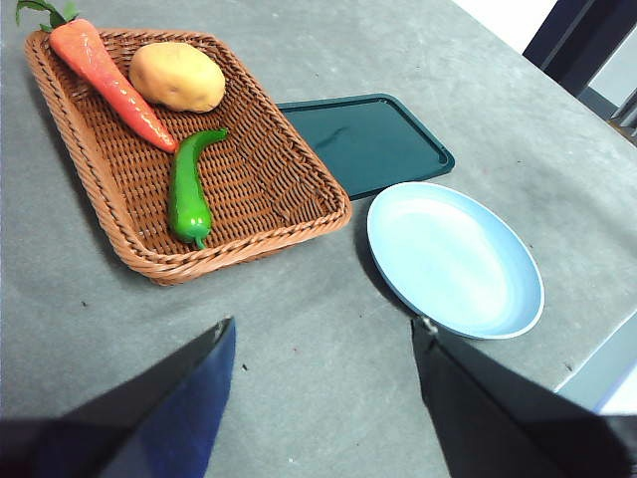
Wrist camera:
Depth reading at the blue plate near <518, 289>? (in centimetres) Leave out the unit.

49.0

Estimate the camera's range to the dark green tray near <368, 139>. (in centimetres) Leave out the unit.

57.8

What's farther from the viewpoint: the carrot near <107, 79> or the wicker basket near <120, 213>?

carrot

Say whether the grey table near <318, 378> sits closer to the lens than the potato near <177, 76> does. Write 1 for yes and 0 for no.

1

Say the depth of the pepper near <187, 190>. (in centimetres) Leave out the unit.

36.9

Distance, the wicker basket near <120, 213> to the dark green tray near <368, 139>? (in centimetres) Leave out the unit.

35.1

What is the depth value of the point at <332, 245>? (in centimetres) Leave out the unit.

44.2

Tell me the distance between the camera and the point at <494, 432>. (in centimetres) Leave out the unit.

8.4

